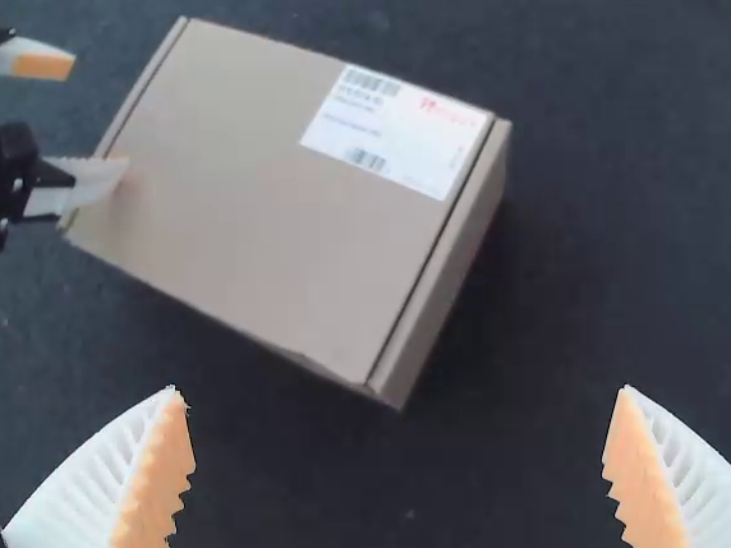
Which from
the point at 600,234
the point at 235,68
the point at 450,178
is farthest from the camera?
the point at 600,234

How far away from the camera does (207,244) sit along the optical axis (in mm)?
294

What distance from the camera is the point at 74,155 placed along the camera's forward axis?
0.425 m

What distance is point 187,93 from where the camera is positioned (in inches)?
12.49

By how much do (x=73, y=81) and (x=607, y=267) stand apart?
1.232 feet

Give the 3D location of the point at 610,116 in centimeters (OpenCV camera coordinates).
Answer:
(14.1, -9.3, 37.9)

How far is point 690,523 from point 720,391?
0.896ft

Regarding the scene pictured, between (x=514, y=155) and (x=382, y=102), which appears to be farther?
(x=514, y=155)

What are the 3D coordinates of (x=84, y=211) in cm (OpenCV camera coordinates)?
(-13.4, -3.1, 31.0)

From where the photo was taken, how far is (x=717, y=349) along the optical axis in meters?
0.333

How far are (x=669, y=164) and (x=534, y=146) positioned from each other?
8.0 centimetres

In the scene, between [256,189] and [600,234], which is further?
[600,234]

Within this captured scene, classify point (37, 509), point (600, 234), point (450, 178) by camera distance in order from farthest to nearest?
point (600, 234) > point (450, 178) > point (37, 509)

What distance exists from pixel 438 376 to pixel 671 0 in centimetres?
29.5

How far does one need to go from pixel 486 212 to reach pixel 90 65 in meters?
0.305

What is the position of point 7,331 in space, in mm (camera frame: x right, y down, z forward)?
(-232, 35, 396)

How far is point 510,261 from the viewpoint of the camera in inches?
14.29

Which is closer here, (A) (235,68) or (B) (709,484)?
(B) (709,484)

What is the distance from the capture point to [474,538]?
0.326m

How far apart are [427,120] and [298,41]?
0.168 m

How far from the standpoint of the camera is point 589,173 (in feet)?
1.216

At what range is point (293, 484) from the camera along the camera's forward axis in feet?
1.137

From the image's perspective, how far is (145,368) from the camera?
375 millimetres
